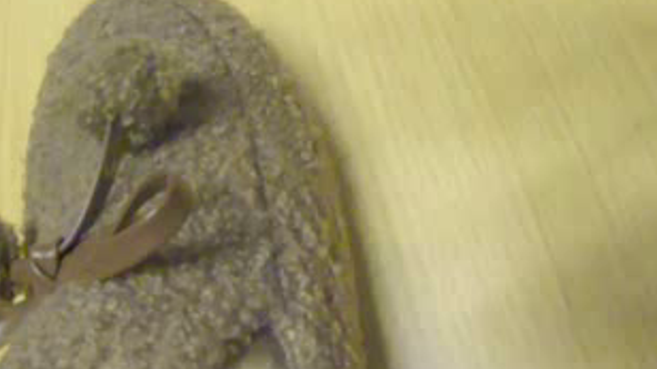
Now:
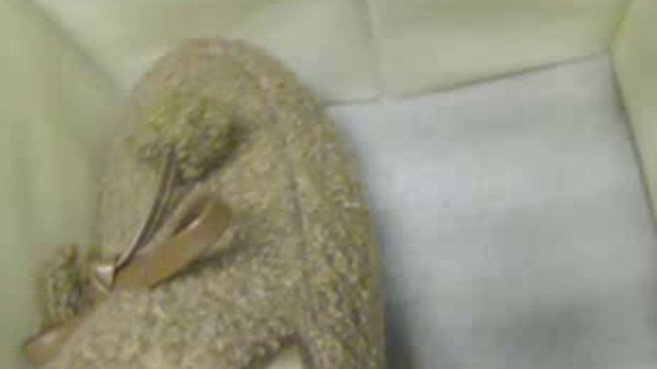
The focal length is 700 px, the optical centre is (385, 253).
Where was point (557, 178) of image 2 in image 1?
out of view
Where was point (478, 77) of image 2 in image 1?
out of view
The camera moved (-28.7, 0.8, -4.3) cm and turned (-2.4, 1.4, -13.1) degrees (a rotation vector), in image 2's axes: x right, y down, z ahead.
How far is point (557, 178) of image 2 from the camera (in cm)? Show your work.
In image 1: out of view, so can't triangulate
Estimated depth ≈ 24.3 cm
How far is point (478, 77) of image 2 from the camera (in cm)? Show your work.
In image 1: out of view, so can't triangulate
Estimated depth ≈ 25.1 cm
